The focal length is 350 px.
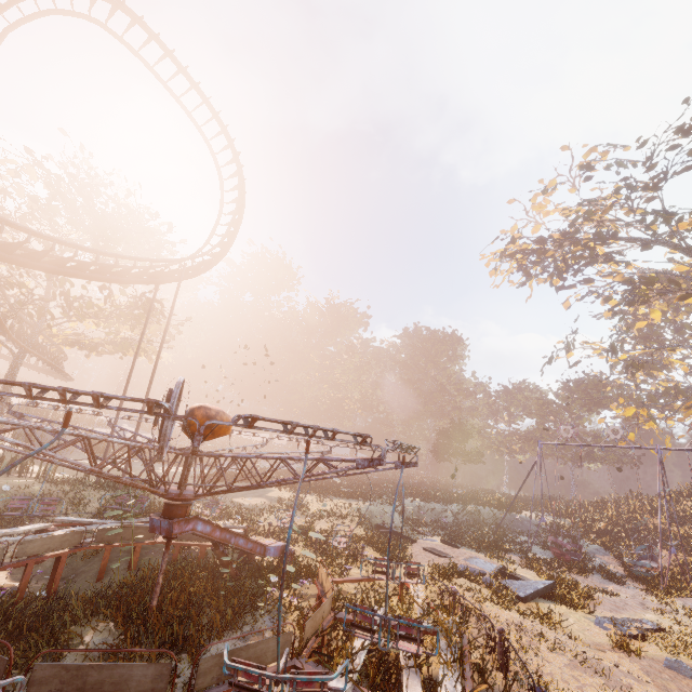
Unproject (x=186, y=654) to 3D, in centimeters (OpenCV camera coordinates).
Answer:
(-283, 548, 614)

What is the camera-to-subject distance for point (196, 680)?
14.1 feet

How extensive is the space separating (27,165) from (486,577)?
3184cm

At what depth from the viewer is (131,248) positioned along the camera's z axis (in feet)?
88.1

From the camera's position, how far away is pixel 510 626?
8.87 m

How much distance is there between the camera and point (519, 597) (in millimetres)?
11609

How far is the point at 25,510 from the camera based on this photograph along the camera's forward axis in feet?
42.6

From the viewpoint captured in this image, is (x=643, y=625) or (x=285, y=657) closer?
(x=285, y=657)

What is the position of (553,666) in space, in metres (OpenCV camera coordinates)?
(4.32, 6.69, 7.21)

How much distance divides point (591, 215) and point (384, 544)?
81.9ft

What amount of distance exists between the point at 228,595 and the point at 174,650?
2.69 meters

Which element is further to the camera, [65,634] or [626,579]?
[626,579]

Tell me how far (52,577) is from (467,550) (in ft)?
56.0

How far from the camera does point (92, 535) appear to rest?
953 cm

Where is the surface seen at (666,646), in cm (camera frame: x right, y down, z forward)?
(889, 832, 959)

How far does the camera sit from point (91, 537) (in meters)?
9.51

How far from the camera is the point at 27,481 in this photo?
1616cm

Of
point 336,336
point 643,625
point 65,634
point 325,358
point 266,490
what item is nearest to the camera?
point 65,634

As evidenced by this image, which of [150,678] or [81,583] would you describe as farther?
[81,583]

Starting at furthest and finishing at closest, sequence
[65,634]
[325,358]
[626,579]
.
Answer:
[325,358] > [626,579] > [65,634]

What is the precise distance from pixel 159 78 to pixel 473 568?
97.5 feet

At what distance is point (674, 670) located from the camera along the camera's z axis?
841 cm

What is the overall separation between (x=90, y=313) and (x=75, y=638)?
2579 cm
